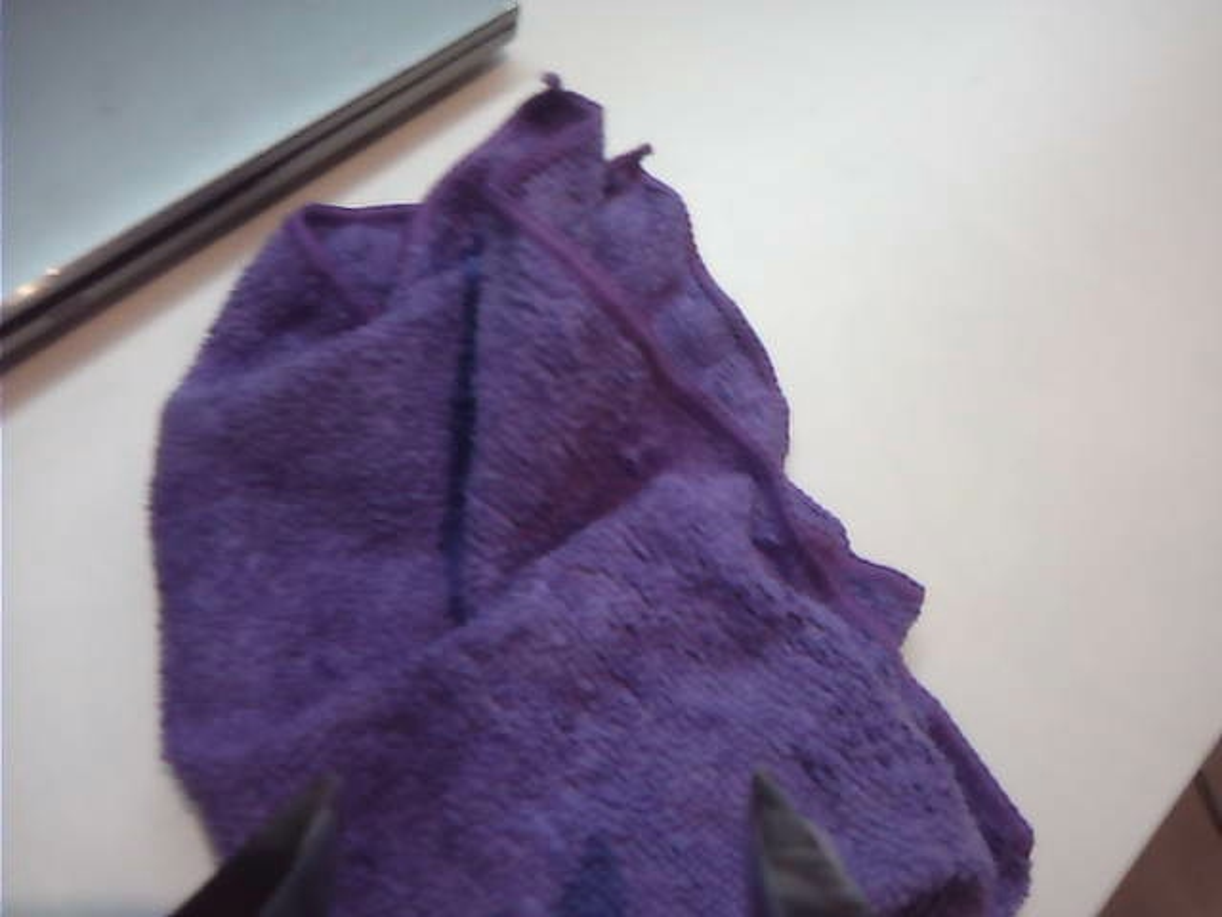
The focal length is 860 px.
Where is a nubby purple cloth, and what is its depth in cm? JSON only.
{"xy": [499, 572], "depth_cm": 16.8}
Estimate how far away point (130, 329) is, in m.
0.214
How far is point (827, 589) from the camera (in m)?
0.189
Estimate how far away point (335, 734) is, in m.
0.155
